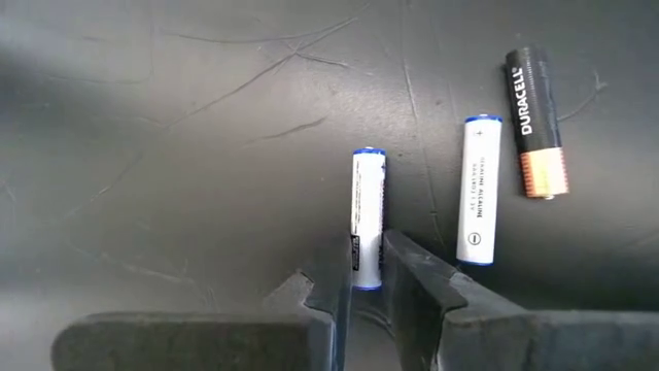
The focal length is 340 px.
Do you agree or disagree: the gripper isn't to the right of the black-and-copper battery at pixel column 536, row 117 in the wrist camera image. Return JSON.
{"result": "agree"}
Which sideways nudge to the black-and-copper battery at pixel column 536, row 117 is the risky one with the white battery at pixel column 368, row 215 nearby, right or left from the camera's view? Return JSON.
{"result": "left"}
